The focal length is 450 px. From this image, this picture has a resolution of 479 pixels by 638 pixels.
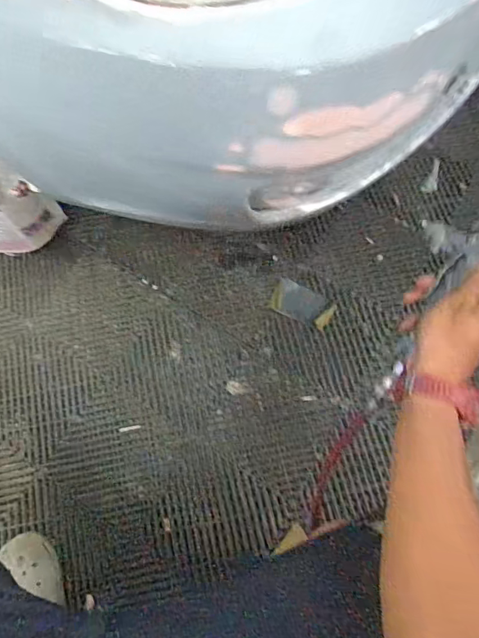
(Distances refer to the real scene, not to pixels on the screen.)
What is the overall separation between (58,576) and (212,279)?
588mm

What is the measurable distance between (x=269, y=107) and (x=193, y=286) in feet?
1.734

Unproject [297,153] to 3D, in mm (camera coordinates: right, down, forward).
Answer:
(59, -174, 477)

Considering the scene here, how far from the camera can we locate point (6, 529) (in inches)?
29.30

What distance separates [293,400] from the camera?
2.799 feet

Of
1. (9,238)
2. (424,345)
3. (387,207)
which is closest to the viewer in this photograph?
(424,345)

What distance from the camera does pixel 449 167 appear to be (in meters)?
1.127

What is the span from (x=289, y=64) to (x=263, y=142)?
79 mm

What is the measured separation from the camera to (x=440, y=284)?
1.705 feet

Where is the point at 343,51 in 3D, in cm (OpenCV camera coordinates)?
(9.0, -23.4, 39.9)

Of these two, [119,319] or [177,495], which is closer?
[177,495]

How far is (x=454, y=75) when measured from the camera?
0.526 metres

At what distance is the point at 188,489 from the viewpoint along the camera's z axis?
0.793m

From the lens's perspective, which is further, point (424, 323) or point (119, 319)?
point (119, 319)

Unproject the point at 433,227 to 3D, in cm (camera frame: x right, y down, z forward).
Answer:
(22.6, -10.8, 55.6)

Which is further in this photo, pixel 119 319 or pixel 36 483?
pixel 119 319

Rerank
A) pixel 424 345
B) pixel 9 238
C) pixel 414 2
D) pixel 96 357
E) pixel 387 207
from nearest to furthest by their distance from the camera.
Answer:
pixel 414 2 → pixel 424 345 → pixel 9 238 → pixel 96 357 → pixel 387 207

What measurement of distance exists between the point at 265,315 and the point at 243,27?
57.7cm

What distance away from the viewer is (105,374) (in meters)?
0.843

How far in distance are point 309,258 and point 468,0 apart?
532 mm

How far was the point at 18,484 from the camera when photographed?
30.43 inches

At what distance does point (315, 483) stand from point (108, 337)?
1.519 feet

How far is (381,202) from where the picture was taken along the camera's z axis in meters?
0.993
